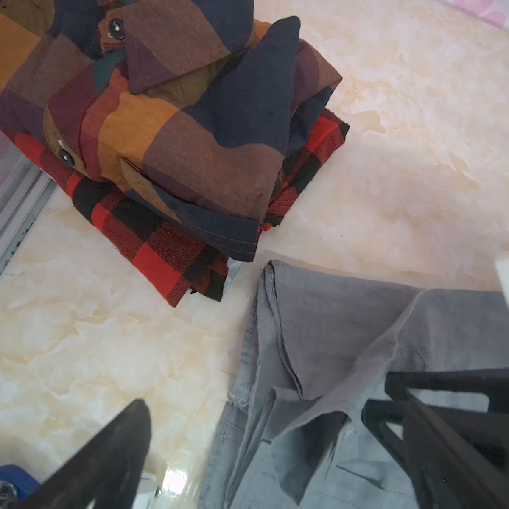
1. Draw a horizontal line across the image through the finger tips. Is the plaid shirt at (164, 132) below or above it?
above
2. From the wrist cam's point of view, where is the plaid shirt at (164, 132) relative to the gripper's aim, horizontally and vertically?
left: 6.9 cm, up: 7.1 cm
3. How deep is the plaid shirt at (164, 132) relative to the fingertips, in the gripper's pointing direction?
about 13.9 cm
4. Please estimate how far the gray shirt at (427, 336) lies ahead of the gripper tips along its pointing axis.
about 13.6 cm
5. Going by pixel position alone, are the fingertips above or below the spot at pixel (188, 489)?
above
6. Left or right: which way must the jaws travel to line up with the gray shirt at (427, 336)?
right
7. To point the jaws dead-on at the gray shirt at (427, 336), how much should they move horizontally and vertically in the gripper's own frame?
right: 14.2 cm, down: 9.0 cm
